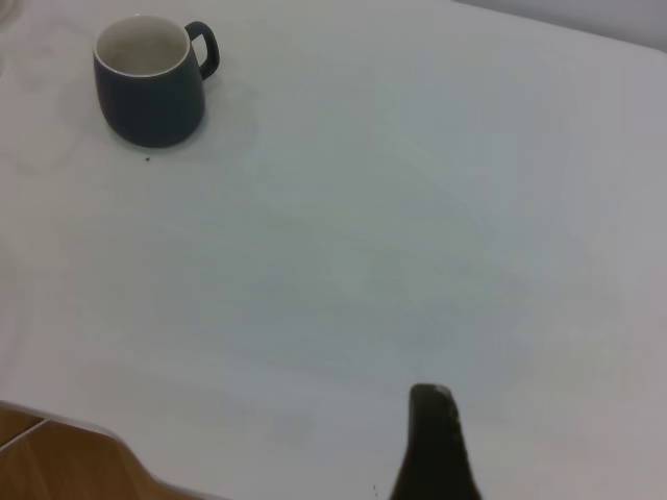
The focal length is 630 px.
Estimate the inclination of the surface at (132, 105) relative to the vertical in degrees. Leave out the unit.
1

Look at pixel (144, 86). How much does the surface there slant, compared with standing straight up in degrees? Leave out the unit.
4

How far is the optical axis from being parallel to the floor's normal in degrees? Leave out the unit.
32

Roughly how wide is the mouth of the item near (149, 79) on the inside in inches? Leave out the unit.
2.7

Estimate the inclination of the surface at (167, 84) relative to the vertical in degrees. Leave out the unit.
5

